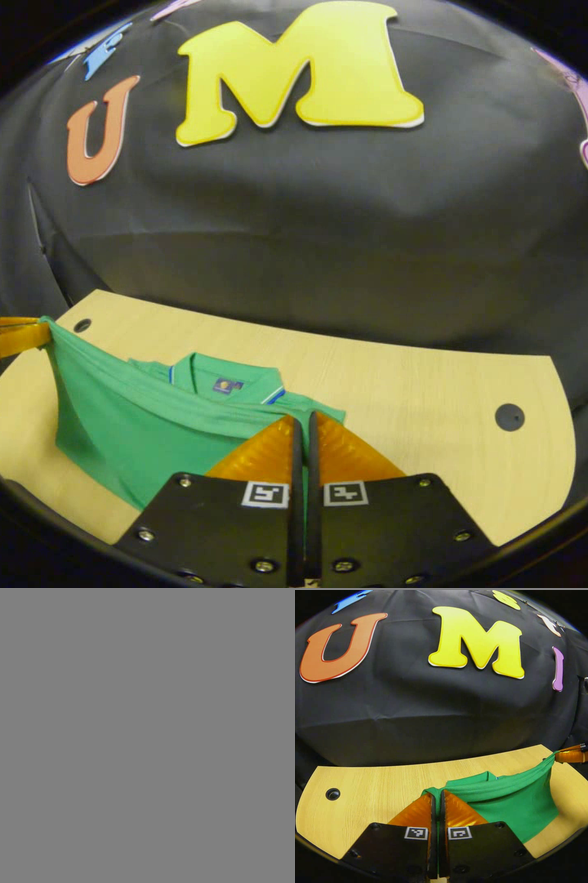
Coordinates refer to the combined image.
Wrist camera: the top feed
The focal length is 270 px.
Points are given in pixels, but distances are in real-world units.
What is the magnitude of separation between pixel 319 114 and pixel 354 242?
0.199 meters

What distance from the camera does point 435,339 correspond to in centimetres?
37.7

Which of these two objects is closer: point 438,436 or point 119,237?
point 438,436

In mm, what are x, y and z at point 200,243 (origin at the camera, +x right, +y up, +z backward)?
(-158, 96, -416)

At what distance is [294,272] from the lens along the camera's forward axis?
0.392 metres

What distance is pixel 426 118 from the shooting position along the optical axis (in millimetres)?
203

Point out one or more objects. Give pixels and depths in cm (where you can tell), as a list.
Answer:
- collar (224, 377): 35.3 cm
- green shirt (131, 424)

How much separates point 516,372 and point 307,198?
44.4cm

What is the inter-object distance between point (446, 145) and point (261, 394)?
42.0 centimetres

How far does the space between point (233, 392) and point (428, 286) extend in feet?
1.030

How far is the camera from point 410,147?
0.234 m

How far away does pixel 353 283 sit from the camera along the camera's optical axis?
1.210ft

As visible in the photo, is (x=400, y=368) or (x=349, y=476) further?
(x=400, y=368)

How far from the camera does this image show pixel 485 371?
1.021 feet

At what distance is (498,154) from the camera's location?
7.42 inches

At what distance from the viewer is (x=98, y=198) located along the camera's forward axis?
16.44 inches

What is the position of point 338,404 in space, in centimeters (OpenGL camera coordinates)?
(5.6, -16.1, -30.5)

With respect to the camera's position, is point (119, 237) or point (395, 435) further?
point (119, 237)
